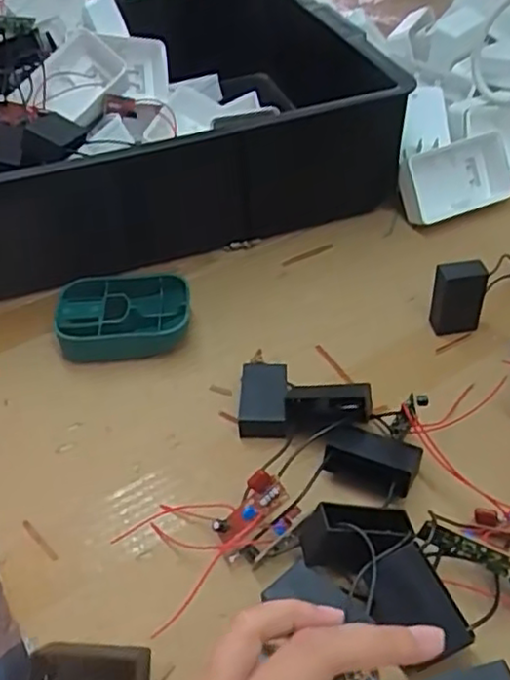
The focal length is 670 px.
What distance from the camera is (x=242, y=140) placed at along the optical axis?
491 millimetres

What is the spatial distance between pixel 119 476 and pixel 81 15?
447mm

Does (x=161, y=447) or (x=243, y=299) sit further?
(x=243, y=299)

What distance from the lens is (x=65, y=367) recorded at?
1.475ft

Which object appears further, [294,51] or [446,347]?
[294,51]

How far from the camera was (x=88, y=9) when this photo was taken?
599 millimetres

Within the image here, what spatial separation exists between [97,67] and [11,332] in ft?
0.780

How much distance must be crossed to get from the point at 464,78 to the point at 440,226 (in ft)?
0.663

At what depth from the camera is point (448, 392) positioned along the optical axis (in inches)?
16.70

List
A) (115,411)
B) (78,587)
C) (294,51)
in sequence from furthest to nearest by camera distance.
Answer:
(294,51) > (115,411) > (78,587)

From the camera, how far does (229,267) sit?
1.745 feet

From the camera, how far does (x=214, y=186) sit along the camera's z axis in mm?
510

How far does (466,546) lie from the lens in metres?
0.318

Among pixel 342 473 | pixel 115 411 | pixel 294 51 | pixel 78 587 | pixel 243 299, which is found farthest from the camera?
pixel 294 51

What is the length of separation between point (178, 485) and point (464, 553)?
0.159 m

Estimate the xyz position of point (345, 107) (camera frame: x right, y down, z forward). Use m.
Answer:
(0.067, -0.171, 0.501)

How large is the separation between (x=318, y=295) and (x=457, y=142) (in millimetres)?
187

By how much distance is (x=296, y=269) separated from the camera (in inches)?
20.82

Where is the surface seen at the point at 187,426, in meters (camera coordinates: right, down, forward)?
(-0.042, 0.054, 0.412)

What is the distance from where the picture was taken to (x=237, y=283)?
517 millimetres

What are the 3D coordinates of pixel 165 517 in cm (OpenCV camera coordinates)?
(-5.0, 9.8, 36.4)

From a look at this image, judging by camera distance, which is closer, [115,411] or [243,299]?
[115,411]

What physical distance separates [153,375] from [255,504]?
14.3 cm
